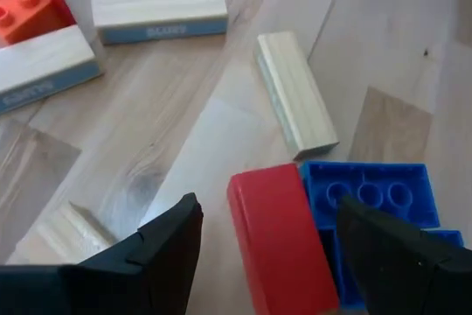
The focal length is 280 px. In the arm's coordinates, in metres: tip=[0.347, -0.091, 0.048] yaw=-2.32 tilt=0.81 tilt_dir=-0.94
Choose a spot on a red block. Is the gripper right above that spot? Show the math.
Red block: at (281, 235)
Going straight down, the gripper lands at: (263, 213)
Gap right in the picture ≈ 0.008 m
Gap up in the picture ≈ -0.009 m
Picture right, in the arm's axes = (cos(yaw), sin(yaw)) = (cos(-2.32), sin(-2.32)) = (-0.681, -0.732)
Picture up, in the arm's axes = (-sin(yaw), cos(yaw)) = (0.732, -0.681)
Move = gap right × picture right + gap up × picture up = 0.008 × (-0.681, -0.732) + (-0.009) × (0.732, -0.681) = (-0.012, 0.000) m
New position = tip + move = (0.347, -0.091) + (-0.012, 0.000) = (0.335, -0.091) m
Length of the move = √((-0.012)² + 0.000²) = 0.012 m
Lined up (within 0.02 m)? 0.012 < 0.02, so yes
